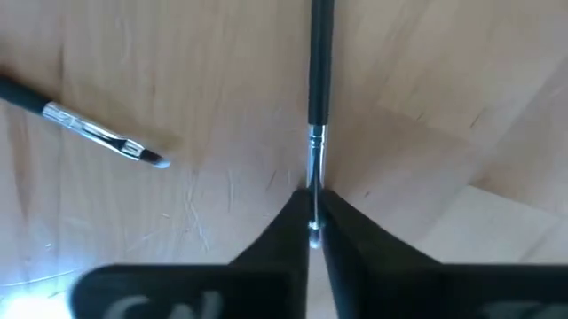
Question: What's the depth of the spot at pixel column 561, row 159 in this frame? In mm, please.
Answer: Looks like 102 mm.

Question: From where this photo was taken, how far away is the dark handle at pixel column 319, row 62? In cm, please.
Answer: It's about 9.0 cm away.

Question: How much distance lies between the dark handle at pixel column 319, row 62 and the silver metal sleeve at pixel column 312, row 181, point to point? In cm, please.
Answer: Best guess: 4.2 cm.

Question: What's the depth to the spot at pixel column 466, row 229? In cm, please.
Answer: Approximately 11.5 cm.

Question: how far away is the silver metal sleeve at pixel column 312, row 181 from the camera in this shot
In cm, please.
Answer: Looks like 10.7 cm.

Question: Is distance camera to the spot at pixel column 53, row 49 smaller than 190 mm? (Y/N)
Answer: Y

